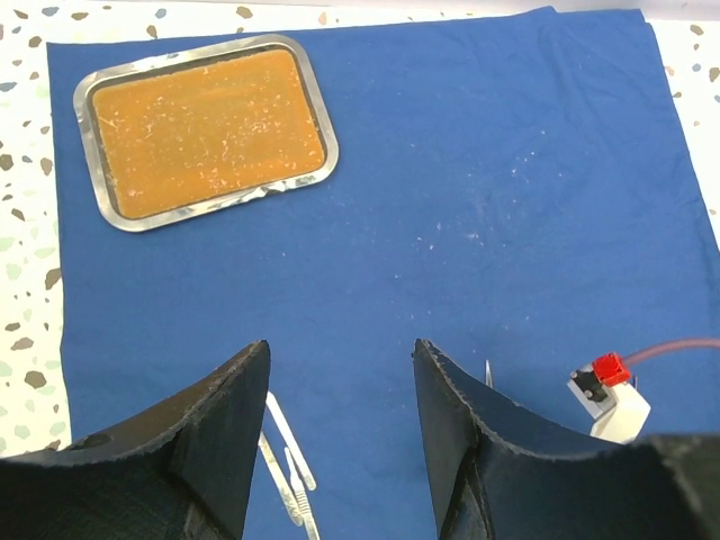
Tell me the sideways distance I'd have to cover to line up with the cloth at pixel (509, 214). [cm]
right by 18
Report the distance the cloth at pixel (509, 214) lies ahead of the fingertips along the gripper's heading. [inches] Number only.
12
